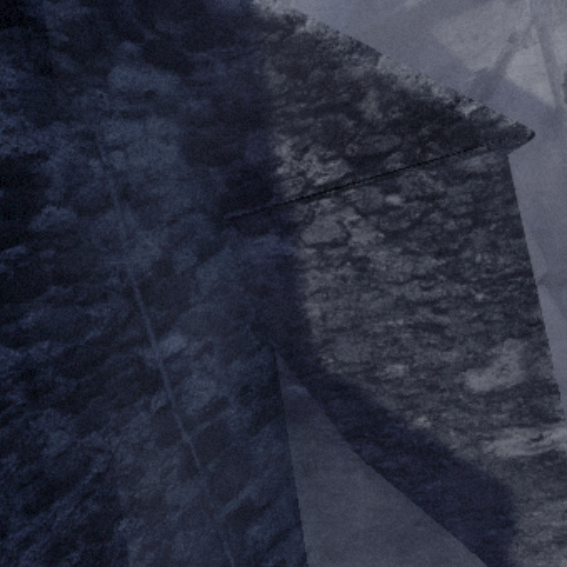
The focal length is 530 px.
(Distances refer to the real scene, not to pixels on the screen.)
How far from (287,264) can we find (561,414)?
5.92 ft

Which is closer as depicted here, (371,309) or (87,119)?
(87,119)

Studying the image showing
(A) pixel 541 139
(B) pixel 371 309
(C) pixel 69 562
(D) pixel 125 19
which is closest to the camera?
(C) pixel 69 562

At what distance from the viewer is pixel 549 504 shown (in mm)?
3484

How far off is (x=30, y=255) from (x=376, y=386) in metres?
2.15

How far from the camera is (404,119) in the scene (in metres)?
2.94

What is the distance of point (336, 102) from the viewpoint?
295 cm

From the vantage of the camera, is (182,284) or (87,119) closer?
(87,119)

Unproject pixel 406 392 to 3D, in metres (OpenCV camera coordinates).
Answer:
(0.73, 0.65, 3.37)

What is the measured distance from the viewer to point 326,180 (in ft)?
10.1

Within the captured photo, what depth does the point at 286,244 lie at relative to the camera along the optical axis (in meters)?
3.25

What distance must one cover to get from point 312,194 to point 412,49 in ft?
31.6

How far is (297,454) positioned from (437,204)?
1.79 meters

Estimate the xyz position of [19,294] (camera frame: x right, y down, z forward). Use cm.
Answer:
(-117, 4, 225)

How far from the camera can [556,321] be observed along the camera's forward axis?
324 inches

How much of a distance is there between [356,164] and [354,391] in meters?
1.39

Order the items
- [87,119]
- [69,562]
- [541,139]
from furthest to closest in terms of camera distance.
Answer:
[541,139] > [87,119] > [69,562]

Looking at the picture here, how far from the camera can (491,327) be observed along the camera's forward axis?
321 cm

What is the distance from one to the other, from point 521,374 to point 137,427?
2194 millimetres

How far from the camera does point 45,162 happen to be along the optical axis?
2.37 m

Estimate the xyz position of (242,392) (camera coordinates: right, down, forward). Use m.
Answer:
(-0.26, 0.64, 3.21)

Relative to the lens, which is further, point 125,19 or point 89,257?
point 125,19

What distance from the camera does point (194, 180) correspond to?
3028mm
